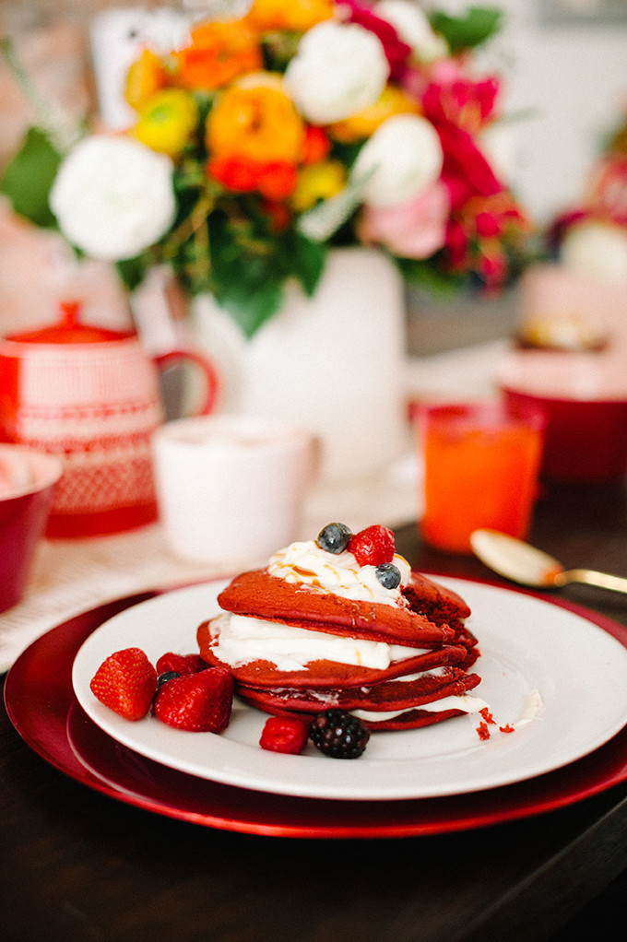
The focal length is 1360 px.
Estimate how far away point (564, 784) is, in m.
0.547
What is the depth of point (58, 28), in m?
1.109
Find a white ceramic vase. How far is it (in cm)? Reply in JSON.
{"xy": [324, 360], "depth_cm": 97.1}
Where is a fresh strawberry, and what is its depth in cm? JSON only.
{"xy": [196, 700], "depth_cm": 56.9}
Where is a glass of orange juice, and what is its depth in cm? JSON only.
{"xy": [478, 470], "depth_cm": 84.7}
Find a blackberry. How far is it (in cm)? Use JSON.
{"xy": [338, 734], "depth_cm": 56.6}
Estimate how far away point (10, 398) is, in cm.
84.1
